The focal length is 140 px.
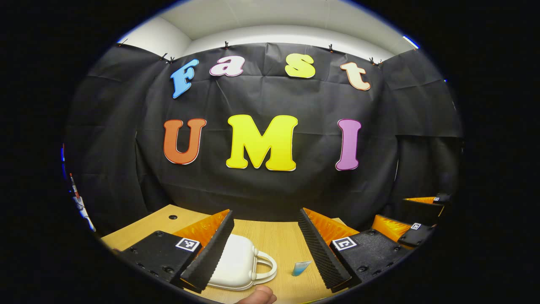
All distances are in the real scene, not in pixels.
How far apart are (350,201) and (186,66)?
4.854 feet

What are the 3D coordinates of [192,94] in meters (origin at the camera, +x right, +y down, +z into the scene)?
(-0.453, -0.396, 0.621)

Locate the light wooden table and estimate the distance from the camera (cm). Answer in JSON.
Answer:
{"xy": [274, 240], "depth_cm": 47.2}

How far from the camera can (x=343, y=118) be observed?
0.61 m

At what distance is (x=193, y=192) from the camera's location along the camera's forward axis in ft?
2.05

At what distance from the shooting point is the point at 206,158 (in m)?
0.62

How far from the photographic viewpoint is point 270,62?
611mm

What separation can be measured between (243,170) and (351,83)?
85.0cm

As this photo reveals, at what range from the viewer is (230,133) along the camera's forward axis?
0.63 m

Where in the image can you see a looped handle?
(272, 263)

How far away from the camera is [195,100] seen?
623mm

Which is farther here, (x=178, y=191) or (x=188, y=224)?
(x=178, y=191)

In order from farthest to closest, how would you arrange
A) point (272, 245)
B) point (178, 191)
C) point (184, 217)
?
point (178, 191), point (184, 217), point (272, 245)

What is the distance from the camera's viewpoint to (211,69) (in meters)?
0.61

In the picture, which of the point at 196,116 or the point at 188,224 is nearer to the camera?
the point at 188,224

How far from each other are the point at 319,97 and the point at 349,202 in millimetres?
691

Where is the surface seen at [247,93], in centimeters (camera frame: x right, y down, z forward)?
(-11.5, -35.1, 61.9)

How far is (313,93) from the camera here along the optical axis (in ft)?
2.05

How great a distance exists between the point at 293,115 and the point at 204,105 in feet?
1.58
